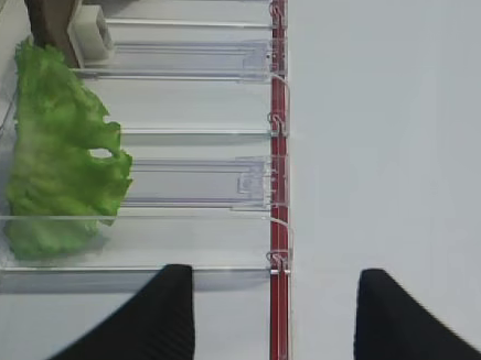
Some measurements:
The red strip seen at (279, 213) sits 33.5 cm from the camera.
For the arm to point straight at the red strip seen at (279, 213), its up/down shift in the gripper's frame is 7.2 cm down.
